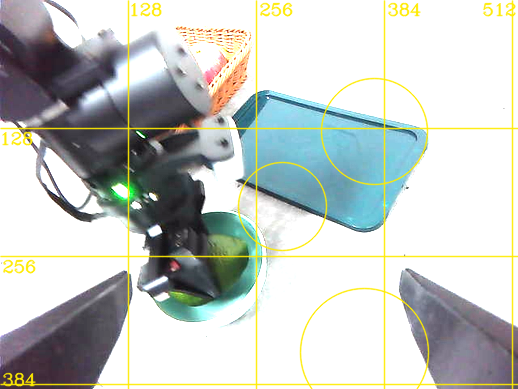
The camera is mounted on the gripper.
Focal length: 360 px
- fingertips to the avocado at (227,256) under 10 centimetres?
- No.
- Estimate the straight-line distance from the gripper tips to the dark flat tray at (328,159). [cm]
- Approximately 35.4 centimetres.
